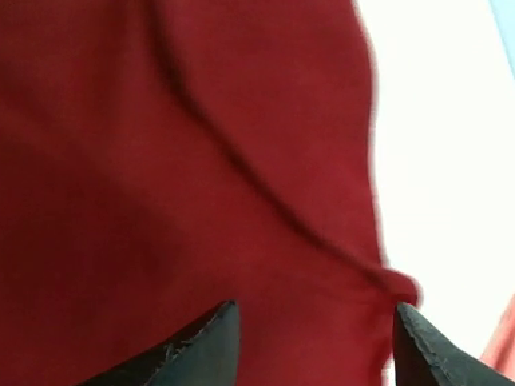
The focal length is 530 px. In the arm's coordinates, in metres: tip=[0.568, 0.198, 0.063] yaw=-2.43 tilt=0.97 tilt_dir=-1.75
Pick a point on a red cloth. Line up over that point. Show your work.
Red cloth: at (133, 116)
Going straight down, the gripper lands at: (215, 273)
Gap right in the picture ~ -0.025 m
Gap up in the picture ~ 0.054 m
Picture right, in the arm's axes = (cos(yaw), sin(yaw)) = (cos(-2.43), sin(-2.43)) = (-0.757, -0.653)
Picture up, in the arm's axes = (-sin(yaw), cos(yaw)) = (0.653, -0.757)
Move = gap right * picture right + gap up * picture up = -0.025 * (-0.757, -0.653) + 0.054 * (0.653, -0.757) = (0.054, -0.025) m
New position = tip + move = (0.568, 0.198) + (0.054, -0.025) = (0.622, 0.173) m
Distance to move = sqrt(0.054**2 + (-0.025)**2) = 0.060 m
Lined up already (within 0.02 m)? 0.060 >= 0.02, so no
